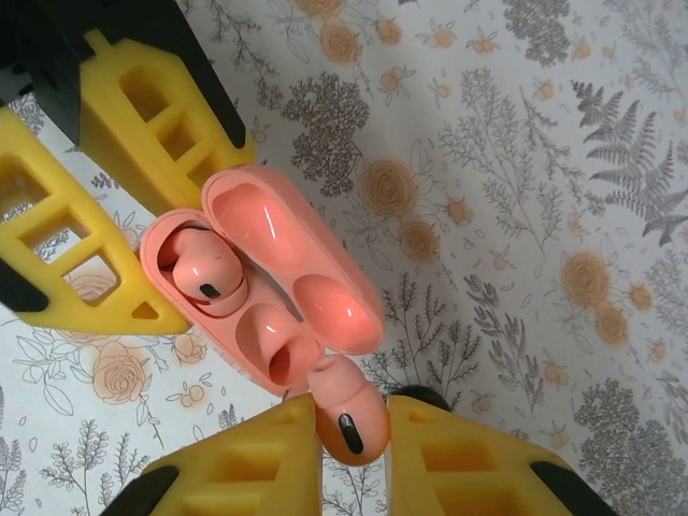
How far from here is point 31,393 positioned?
8.59 inches

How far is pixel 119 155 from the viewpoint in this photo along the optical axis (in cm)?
10.4

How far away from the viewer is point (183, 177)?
10.0 centimetres

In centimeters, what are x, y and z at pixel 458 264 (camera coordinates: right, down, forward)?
(7.8, 0.5, 29.5)

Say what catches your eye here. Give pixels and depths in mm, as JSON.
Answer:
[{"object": "earbud", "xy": [348, 414], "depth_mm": 80}]

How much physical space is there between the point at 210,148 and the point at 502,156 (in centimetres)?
26.5

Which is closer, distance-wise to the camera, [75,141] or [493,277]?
[75,141]

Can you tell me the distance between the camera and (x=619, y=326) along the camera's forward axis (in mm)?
328

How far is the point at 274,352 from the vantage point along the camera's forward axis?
113 mm

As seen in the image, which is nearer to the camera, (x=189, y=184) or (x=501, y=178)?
(x=189, y=184)

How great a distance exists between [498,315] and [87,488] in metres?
0.270

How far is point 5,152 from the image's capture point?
7.5 cm

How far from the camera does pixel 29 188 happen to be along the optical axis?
8.5 cm

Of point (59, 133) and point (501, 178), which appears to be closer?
point (59, 133)

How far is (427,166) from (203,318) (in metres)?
0.231

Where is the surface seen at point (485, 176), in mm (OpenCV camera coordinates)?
(102, -60, 310)

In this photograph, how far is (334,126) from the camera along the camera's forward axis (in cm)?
28.2

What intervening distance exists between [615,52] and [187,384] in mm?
429
